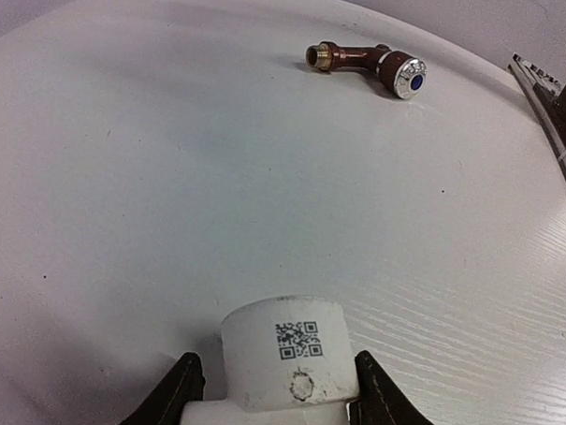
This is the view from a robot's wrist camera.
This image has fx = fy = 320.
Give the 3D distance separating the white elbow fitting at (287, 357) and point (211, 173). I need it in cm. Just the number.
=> 11.8
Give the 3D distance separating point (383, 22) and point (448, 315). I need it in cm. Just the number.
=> 45.6
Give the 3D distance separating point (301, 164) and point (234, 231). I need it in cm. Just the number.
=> 6.2
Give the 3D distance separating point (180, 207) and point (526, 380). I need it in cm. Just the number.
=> 20.7
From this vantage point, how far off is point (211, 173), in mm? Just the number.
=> 170
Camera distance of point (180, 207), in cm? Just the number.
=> 15.3
